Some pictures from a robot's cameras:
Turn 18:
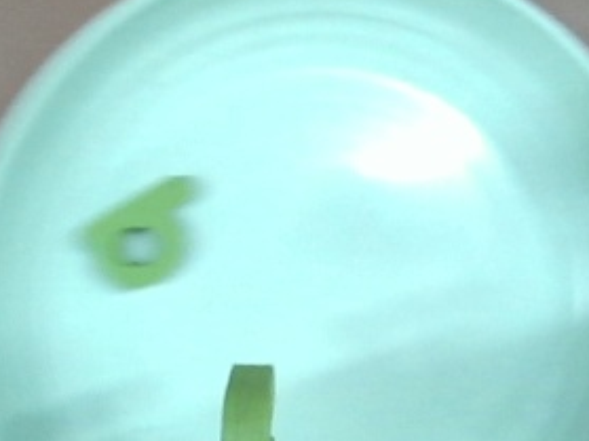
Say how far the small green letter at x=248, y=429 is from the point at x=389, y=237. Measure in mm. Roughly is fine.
103

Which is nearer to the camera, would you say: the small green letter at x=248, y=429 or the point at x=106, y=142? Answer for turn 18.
small green letter at x=248, y=429

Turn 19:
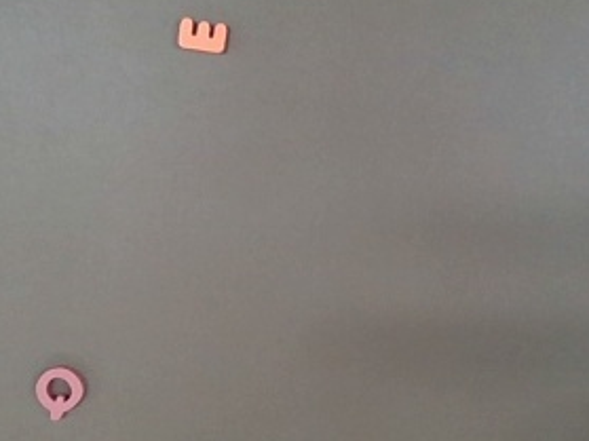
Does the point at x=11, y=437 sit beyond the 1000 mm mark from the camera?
No

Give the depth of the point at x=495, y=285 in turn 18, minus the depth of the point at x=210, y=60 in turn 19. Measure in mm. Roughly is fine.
-324

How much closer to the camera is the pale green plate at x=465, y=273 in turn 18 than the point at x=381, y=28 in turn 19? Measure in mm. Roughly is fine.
327

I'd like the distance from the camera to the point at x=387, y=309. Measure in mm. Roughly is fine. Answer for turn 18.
240

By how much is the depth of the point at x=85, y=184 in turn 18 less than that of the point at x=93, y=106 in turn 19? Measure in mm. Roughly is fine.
342

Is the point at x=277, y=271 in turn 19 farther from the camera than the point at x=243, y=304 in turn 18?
Yes

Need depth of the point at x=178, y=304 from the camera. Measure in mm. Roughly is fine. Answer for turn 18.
233

